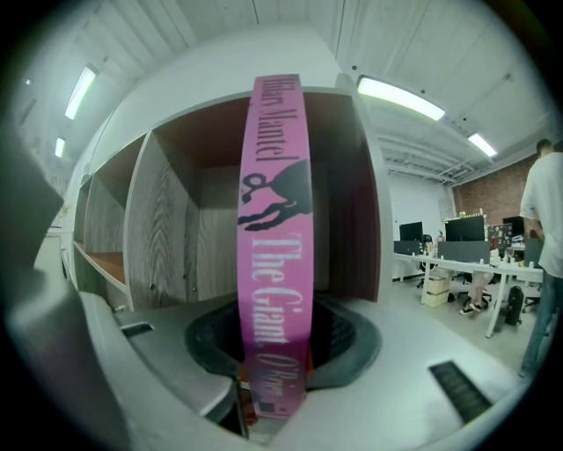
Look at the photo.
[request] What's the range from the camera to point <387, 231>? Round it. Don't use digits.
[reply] Three inches.
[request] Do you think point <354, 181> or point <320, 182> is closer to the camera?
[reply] Point <354, 181>.
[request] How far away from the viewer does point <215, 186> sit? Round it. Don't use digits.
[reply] Nine inches.
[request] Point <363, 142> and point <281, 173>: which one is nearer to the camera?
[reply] Point <281, 173>.
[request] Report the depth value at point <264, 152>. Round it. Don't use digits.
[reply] Three inches.
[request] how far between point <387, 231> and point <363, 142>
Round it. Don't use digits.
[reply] Three inches.
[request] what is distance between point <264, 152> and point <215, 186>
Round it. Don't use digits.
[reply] Eight inches.
